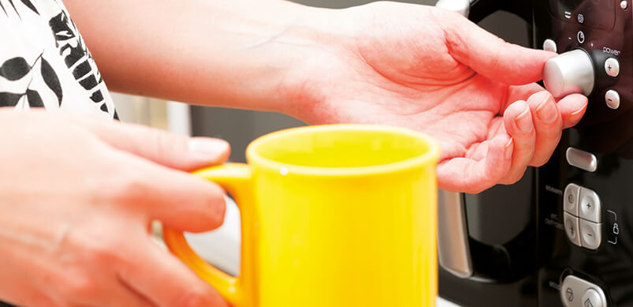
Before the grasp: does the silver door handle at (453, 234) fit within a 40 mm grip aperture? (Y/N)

Y

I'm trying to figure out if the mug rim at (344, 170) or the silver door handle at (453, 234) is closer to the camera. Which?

The mug rim

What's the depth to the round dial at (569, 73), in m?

About 0.531 m

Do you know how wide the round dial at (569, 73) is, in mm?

About 29 mm

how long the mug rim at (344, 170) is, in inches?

About 3.0 in

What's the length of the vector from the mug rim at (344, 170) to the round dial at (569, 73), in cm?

About 20.8 cm

